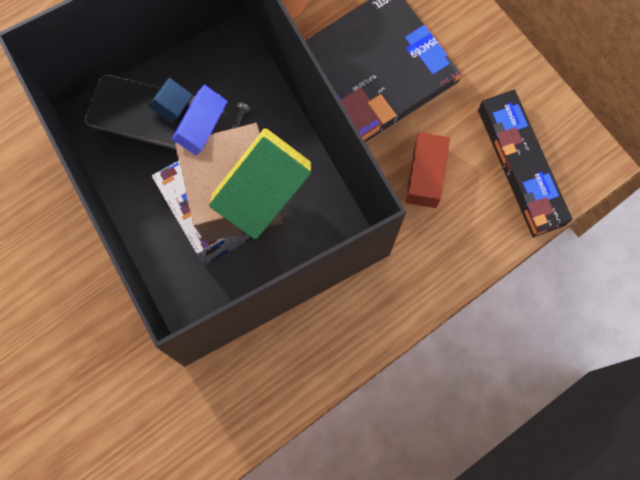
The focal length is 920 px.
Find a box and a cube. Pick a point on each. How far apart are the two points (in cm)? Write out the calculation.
Box: pixel (524, 163), depth ≈ 119.5 cm
Cube: pixel (170, 100), depth ≈ 111.9 cm
Offset in the image plane ≈ 45.2 cm
Depth offset = 119.5 - 111.9 = 7.6 cm
Straight-line distance = sqrt(offset in the image plane^2 + depth offset^2) = sqrt(45.2^2 + 7.6^2) = 45.8 cm
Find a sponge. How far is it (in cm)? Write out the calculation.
Position in the image: (260, 184)
Edge pixels: (231, 221), (290, 147)
Span in the image = sqrt((290 - 231)^2 + (221 - 147)^2) = 95 px
Physical span ≈ 10.4 cm
Depth = focal length * physical span / span in the image = 920 * 10.4 / 95 = 100.7 cm
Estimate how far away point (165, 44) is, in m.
1.25
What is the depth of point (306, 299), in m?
1.18
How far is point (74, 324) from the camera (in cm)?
117.9
